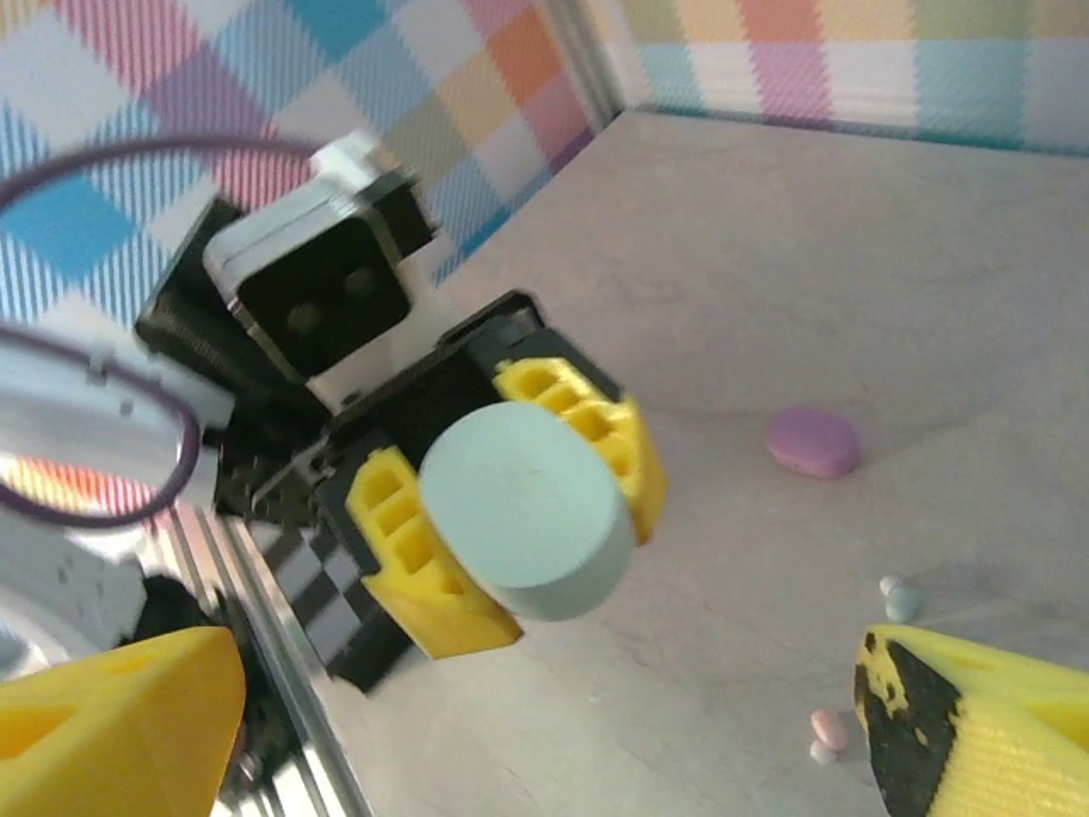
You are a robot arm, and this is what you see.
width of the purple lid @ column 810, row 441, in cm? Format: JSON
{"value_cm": 6.0}
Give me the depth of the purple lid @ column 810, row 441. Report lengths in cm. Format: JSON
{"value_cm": 43.9}
